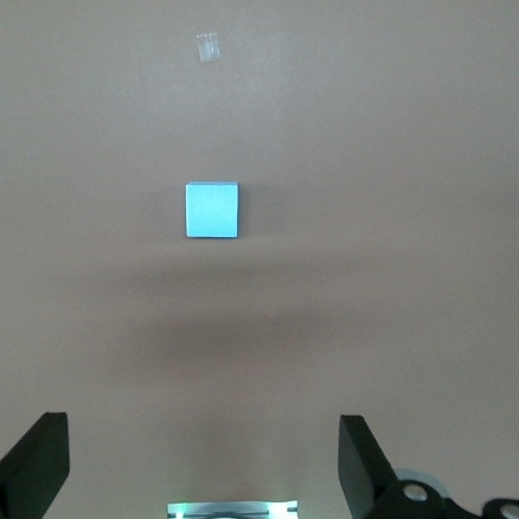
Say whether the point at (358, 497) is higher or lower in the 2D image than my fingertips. lower
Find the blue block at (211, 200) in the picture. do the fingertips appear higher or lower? lower
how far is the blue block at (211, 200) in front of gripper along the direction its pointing approximately 38.0 centimetres
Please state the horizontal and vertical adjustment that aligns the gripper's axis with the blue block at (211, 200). left 1.7 centimetres / up 8.7 centimetres
